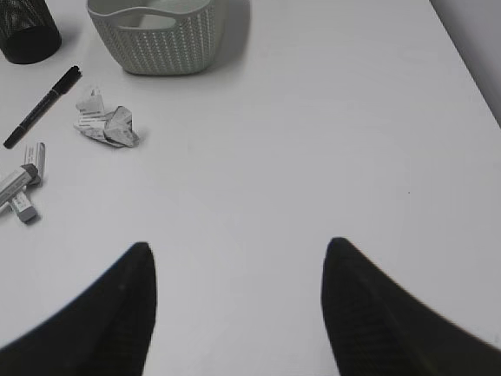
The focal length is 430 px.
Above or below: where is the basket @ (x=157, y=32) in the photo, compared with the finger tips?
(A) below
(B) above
B
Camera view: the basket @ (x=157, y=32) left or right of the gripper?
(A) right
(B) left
B
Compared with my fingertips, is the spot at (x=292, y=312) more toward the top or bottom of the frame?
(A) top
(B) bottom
B
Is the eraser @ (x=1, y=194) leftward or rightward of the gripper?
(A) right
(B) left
B
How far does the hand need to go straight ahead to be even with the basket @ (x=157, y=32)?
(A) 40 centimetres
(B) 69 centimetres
A
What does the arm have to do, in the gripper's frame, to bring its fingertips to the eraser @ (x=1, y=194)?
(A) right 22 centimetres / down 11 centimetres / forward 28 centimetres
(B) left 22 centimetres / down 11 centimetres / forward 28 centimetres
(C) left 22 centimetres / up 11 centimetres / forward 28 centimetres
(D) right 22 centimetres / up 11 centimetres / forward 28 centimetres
B
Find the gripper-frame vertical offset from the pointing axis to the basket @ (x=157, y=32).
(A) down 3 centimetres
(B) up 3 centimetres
B
